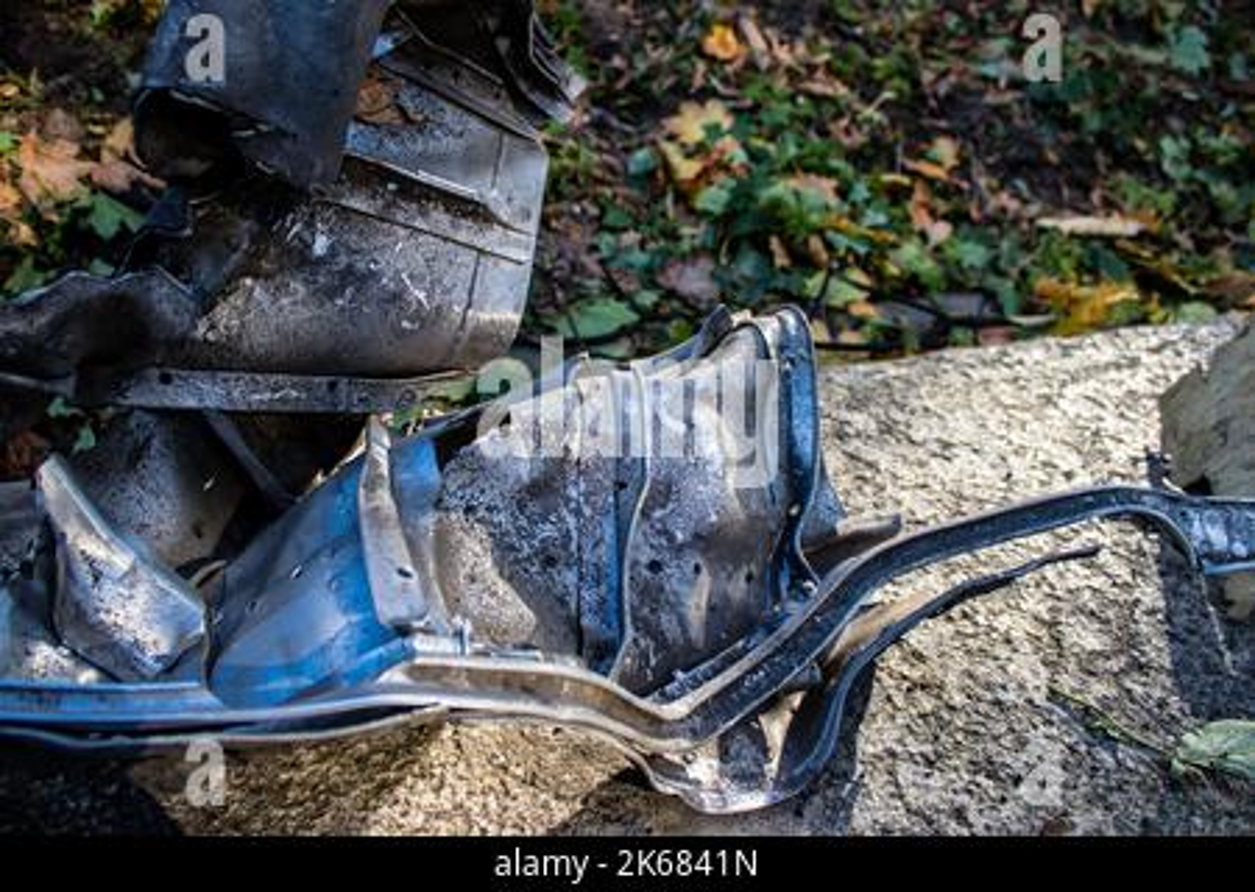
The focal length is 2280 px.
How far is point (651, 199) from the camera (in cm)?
250.4
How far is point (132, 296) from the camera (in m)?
1.525
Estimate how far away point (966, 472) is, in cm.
188.4
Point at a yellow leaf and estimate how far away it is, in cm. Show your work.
Position in the image: (1083, 302)
Edge pixels: (1038, 296), (1139, 299)
Span in pixels = √((1139 - 1038)² + (299 - 296)²) = 101 px
True span ≈ 10.6 cm
Distance from the camera = focal length × true span / span in pixels = 2280 × 10.6 / 101 = 239.3 cm
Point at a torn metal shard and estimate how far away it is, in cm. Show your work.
Position in the image: (112, 589)
Edge pixels: (40, 469), (165, 670)
Span in pixels = √((165 - 40)² + (670 - 469)²) = 237 px
True span ≈ 15.5 cm
Distance from the camera = focal length × true span / span in pixels = 2280 × 15.5 / 237 = 149.1 cm
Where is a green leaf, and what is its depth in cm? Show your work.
Position in the image: (598, 319)
Edge pixels: (553, 324), (637, 313)
Span in pixels = √((637 - 553)² + (324 - 313)²) = 85 px
True span ≈ 8.5 cm
Distance from the camera = focal length × true span / span in pixels = 2280 × 8.5 / 85 = 228.0 cm
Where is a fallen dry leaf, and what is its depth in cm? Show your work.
Position in the image: (121, 163)
Edge pixels: (115, 126), (126, 190)
Span in pixels = √((126 - 115)² + (190 - 126)²) = 65 px
True span ≈ 6.3 cm
Distance from the camera = focal length × true span / span in pixels = 2280 × 6.3 / 65 = 221.0 cm
